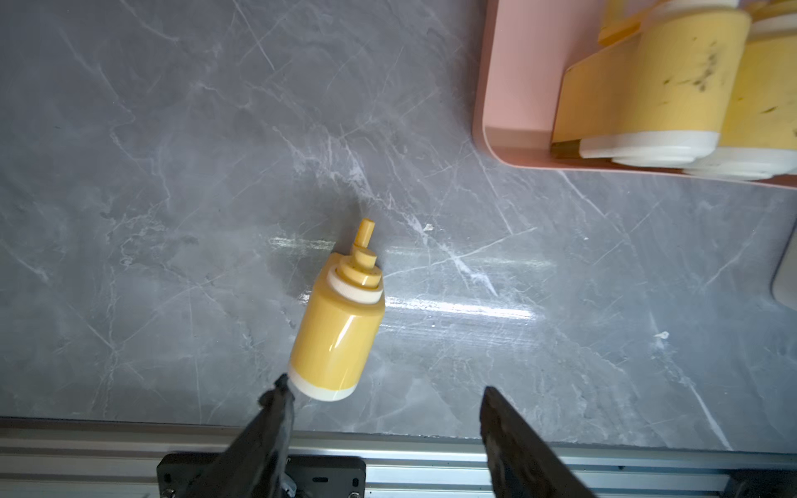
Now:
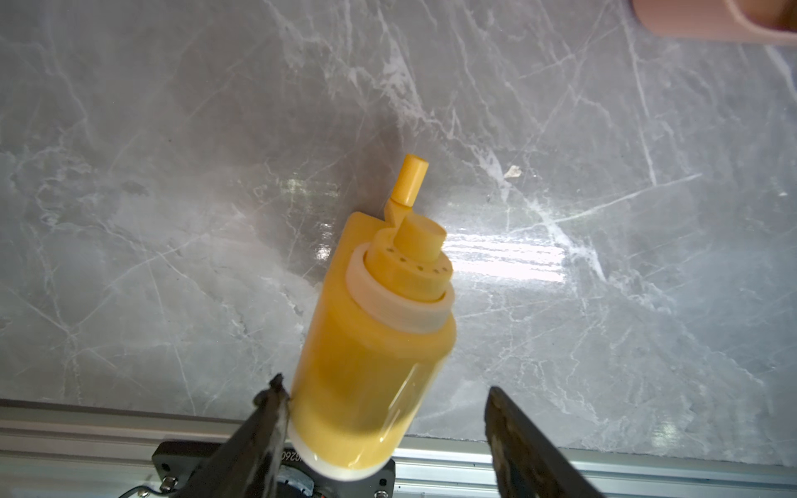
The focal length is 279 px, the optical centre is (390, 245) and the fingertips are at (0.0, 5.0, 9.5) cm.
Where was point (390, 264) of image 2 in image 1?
[348, 270]
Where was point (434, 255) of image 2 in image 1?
[371, 265]
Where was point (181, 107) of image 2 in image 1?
[230, 192]
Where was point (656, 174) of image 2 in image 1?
[511, 228]
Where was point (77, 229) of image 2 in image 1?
[143, 268]
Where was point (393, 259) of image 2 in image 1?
[349, 268]
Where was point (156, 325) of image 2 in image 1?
[184, 340]
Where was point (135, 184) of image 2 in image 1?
[191, 237]
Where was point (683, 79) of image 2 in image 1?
[511, 177]
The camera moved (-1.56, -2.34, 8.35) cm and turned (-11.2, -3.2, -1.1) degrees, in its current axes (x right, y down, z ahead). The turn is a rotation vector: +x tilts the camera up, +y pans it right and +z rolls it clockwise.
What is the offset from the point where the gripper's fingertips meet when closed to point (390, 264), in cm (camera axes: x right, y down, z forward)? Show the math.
In image 1: (348, 270)
Lens distortion: small, but non-square pixels can throw off triangulation
Depth ≈ 7.6 cm
Right of the camera = (x - centre x) · depth / focal length = (390 - 390) · 7.6 / 279 = 0.0 cm
Down from the camera = (y - centre y) · depth / focal length = (264 - 245) · 7.6 / 279 = 0.5 cm
From the fingertips = (right, down, depth) - fingertips = (0.0, 0.5, 7.6) - (0.0, 5.0, 9.5) = (0.0, -4.5, -1.9) cm
Between the fingers? no
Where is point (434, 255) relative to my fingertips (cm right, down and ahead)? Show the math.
In image 1: (371, 265)
Lens distortion: small
Without the rotation = (371, 265) rotated by (11.2, 3.2, 1.1) degrees = (387, 210)
Shift in x = 387 - 434 = -47 px
Pixels from centre = 387 - 390 = -3 px
Depth = (focal length · move right - pixels from centre · move ahead) / shift = (279 · (-1.56) - (-3) · 8.35) / (-47) = (-435.24 - (-25.05)) / (-47) = -410.19 / (-47) = 8.7 cm
Right of the camera = (x - centre x) · depth / focal length = (434 - 390) · 8.7 / 279 = 1.4 cm
Down from the camera = (y - centre y) · depth / focal length = (255 - 245) · 8.7 / 279 = 0.3 cm
From the fingertips = (right, down, depth) - fingertips = (1.4, 0.3, 8.7) - (0.0, 5.0, 9.5) = (1.4, -4.7, -0.8) cm
Between the fingers? no
